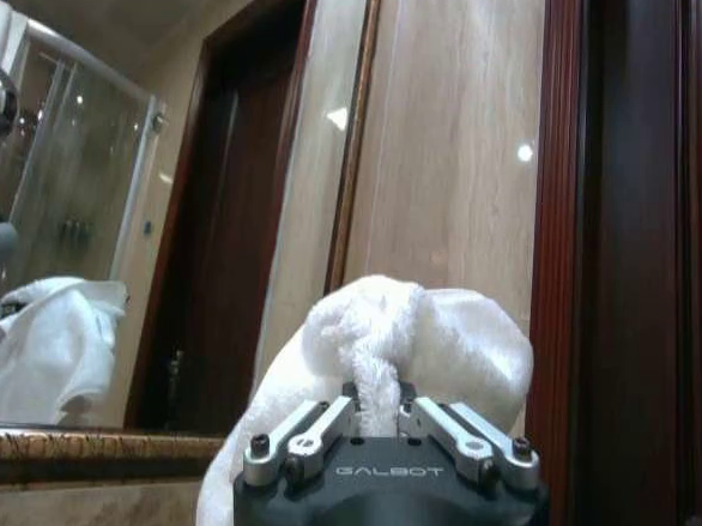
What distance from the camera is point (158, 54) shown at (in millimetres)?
2084

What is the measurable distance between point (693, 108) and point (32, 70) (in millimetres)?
2259

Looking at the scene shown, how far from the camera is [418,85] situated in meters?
0.92

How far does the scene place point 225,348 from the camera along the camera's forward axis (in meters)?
1.31

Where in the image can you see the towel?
[418, 333]

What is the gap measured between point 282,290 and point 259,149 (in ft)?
1.96

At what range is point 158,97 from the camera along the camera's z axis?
1.99 metres

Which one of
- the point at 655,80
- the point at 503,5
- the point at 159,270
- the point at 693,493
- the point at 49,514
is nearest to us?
the point at 49,514

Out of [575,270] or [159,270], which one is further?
[159,270]

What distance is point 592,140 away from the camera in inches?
26.93

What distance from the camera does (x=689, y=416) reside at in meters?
0.56

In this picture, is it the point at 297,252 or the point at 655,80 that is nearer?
the point at 655,80

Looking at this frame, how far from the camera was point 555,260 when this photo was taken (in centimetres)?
62.2

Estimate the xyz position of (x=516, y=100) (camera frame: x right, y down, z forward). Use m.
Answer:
(0.328, -0.242, 0.762)

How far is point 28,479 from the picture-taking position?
432 mm

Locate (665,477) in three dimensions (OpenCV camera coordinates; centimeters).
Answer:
(46.4, 23.7, 56.1)

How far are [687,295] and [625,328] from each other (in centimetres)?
9.1

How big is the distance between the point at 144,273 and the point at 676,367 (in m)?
1.71
